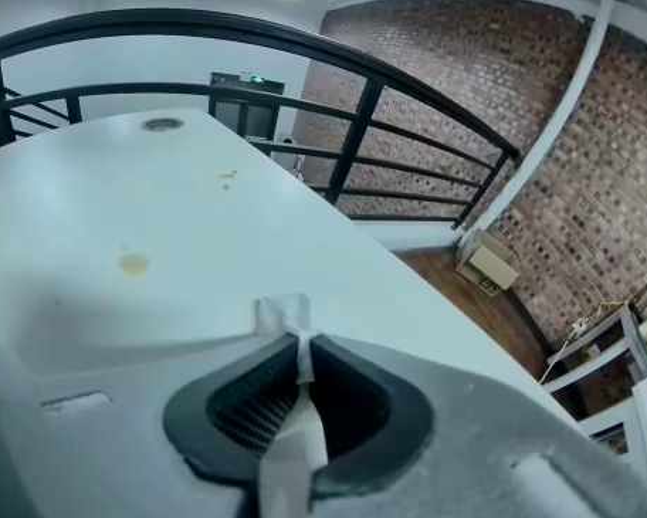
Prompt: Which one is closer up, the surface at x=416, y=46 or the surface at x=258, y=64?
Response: The surface at x=416, y=46

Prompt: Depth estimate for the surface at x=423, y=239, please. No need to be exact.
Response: Around 5 feet

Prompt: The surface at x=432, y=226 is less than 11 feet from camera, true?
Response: Yes

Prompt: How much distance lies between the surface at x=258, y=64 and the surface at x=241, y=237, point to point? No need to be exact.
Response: Around 20 feet

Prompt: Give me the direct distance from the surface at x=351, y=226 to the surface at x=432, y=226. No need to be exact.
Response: Around 6 feet

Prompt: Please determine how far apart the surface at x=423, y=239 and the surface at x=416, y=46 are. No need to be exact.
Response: Around 8 feet

